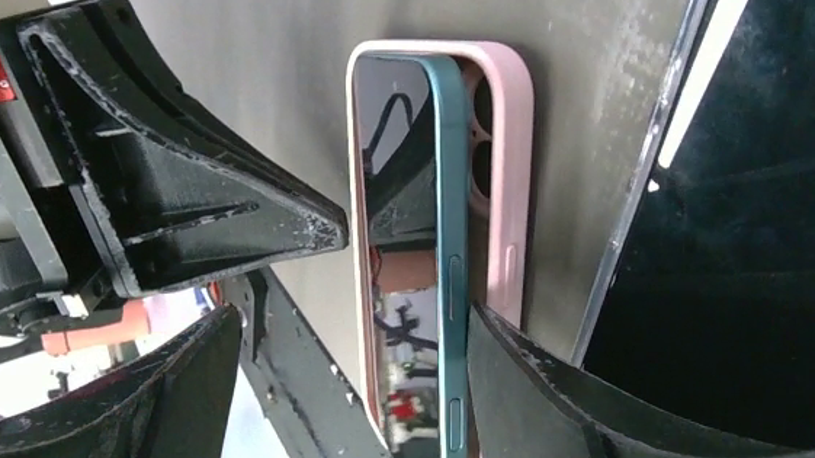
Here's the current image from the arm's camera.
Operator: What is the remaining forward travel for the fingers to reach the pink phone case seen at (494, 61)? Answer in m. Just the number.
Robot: 0.033
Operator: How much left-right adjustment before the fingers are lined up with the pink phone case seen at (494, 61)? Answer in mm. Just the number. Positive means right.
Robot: 33
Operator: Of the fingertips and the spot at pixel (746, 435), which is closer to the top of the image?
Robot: the fingertips
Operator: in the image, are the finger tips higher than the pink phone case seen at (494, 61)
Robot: no
